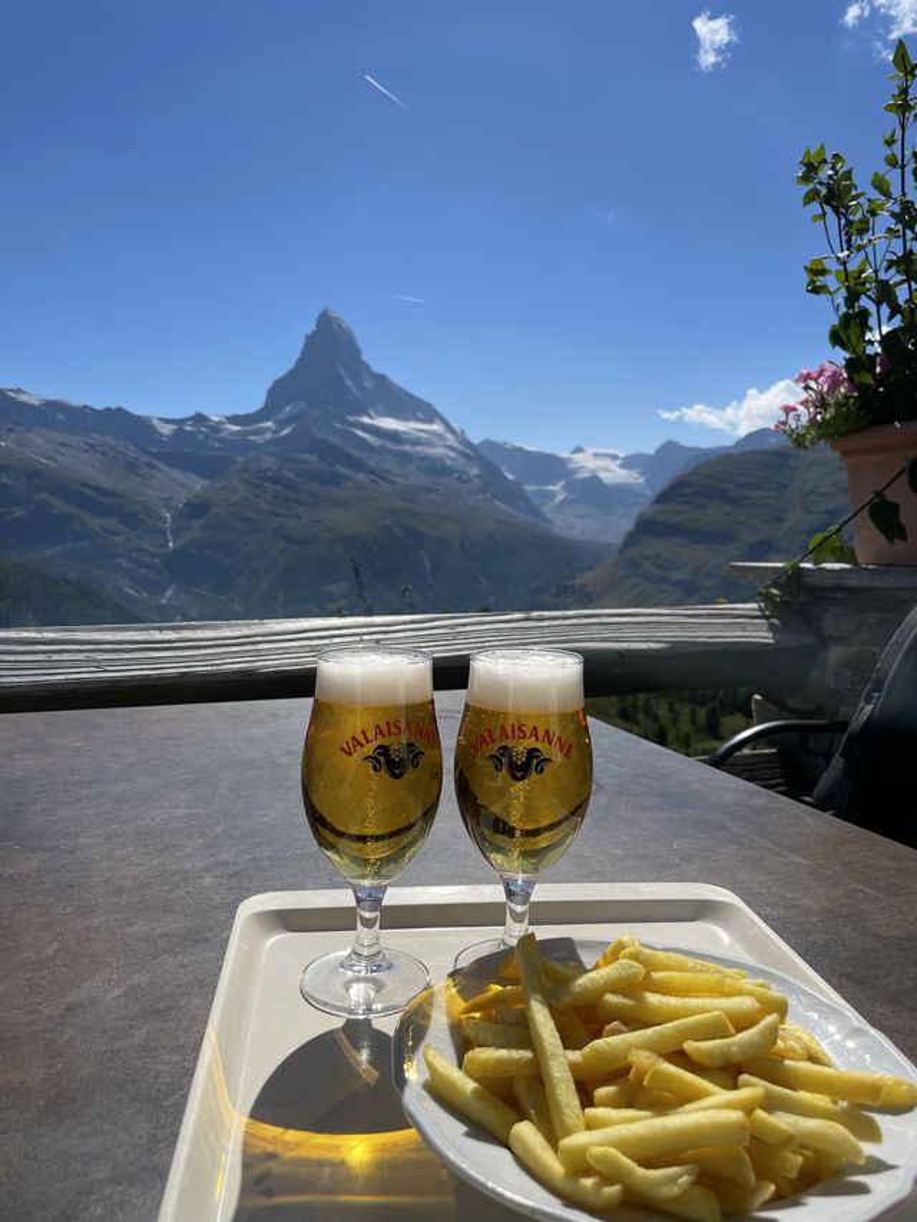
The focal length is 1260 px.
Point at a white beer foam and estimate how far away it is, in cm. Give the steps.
Pixel: (374, 678)
Opposite edges: (315, 676), (431, 679)
Span in the image = √((431 - 315)² + (679 - 676)²) = 116 px
Actual span ≈ 6.1 cm
Distance = focal length · actual span / span in the image = 1260 · 6.1 / 116 = 66.3 cm
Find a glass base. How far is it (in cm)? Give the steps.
Pixel: (363, 984)
Opposite edges: (300, 987), (429, 980)
Span in the image = √((429 - 300)² + (987 - 980)²) = 129 px
Actual span ≈ 6.6 cm
Distance = focal length · actual span / span in the image = 1260 · 6.6 / 129 = 64.5 cm
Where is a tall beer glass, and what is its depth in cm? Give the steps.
Pixel: (368, 810)
Opposite edges: (363, 1016), (377, 649)
Span in the image = √((377 - 363)² + (1016 - 649)²) = 367 px
Actual span ≈ 19.1 cm
Distance = focal length · actual span / span in the image = 1260 · 19.1 / 367 = 65.6 cm
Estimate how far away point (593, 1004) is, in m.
0.544
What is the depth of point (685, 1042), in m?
0.510
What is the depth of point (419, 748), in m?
0.664
